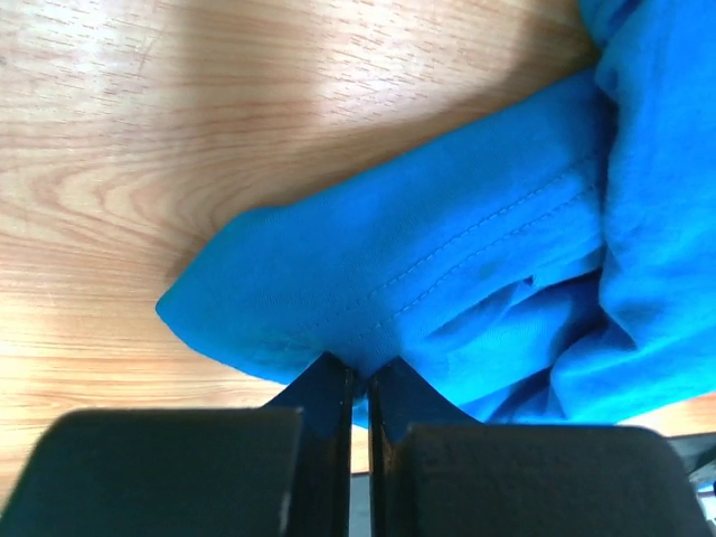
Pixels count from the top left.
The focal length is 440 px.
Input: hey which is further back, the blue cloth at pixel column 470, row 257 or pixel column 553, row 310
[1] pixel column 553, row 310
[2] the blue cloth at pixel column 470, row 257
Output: 1
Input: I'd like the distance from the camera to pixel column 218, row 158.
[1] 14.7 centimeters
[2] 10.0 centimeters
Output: 2
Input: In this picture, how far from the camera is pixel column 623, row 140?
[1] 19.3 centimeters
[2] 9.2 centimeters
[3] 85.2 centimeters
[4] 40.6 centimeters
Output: 2
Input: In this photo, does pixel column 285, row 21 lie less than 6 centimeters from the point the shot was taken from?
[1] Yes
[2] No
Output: 2
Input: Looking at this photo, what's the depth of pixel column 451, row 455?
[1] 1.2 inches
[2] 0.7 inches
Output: 1
